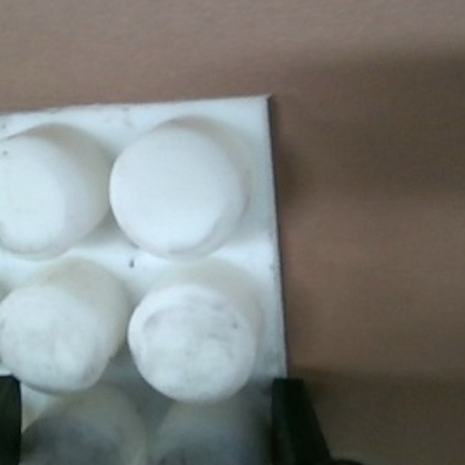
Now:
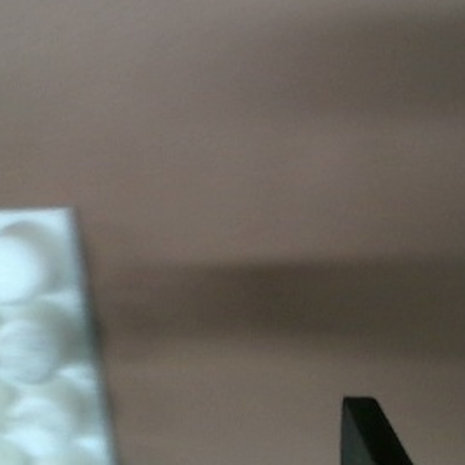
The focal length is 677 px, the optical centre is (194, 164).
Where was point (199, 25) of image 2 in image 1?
out of view
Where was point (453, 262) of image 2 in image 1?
out of view
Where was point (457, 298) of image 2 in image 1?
out of view
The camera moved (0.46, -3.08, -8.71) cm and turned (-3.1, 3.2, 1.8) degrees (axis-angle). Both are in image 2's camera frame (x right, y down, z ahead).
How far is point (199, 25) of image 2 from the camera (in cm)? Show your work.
In image 1: out of view, so can't triangulate
Depth ≈ 21.5 cm
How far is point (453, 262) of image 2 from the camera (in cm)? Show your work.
In image 1: out of view, so can't triangulate
Depth ≈ 21.9 cm
